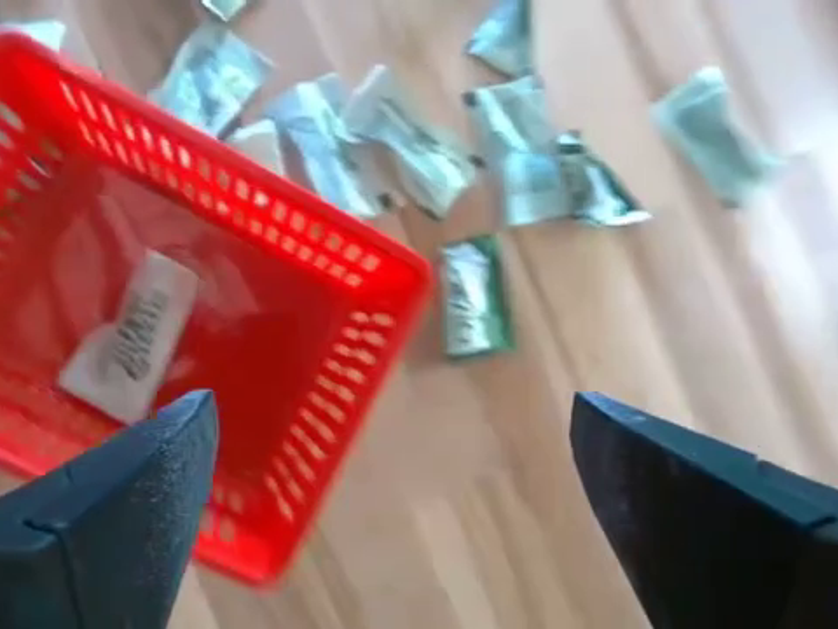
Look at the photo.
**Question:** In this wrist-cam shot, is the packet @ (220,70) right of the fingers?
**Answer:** No.

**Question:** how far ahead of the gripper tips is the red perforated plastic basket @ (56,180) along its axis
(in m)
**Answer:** 0.124 metres.

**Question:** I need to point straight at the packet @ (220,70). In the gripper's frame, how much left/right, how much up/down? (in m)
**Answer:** 0.062 metres to the left, then 0.068 metres up.

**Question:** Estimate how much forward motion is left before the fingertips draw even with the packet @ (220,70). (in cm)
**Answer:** 15.2 centimetres.

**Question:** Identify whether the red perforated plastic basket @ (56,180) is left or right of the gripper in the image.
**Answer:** Left.

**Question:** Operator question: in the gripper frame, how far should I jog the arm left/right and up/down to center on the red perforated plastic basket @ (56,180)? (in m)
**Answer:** 0.122 metres to the left, then 0.028 metres up.

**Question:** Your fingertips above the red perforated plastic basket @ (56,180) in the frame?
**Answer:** No.

